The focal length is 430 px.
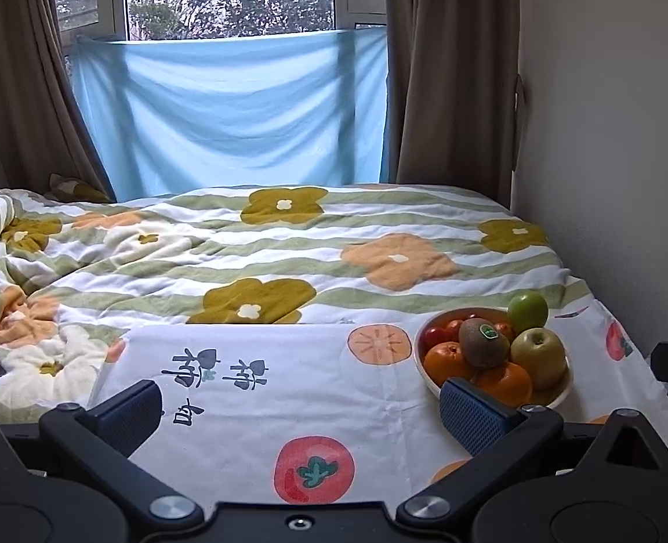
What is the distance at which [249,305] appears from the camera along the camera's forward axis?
93.3 centimetres

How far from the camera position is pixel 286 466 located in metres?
0.383

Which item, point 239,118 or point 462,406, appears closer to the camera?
point 462,406

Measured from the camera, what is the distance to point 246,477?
0.370 meters

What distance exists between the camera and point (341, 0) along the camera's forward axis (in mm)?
1458

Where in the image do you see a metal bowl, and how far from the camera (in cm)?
(562, 393), 42.4 cm

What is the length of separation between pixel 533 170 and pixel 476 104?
0.336 m

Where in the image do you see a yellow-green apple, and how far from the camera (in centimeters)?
(540, 356), 43.8 centimeters

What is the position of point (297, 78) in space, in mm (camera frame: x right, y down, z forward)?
(-135, -768, 1593)

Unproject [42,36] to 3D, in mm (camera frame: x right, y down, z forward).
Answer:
(-1091, -924, 1196)

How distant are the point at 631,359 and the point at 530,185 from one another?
117.3 cm

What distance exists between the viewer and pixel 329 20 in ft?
4.982

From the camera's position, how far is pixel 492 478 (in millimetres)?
70

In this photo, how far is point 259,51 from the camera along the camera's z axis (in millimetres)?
1522

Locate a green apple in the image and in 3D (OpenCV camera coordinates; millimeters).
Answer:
(527,310), at (240, 46, 496)

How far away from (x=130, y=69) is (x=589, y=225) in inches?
69.19

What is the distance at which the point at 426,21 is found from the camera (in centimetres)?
133.1

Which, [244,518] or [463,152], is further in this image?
[463,152]

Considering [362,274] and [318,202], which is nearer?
[362,274]

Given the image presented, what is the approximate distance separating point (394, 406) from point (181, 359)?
10.43 inches

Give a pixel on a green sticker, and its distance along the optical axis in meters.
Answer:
[489,332], 0.434 meters
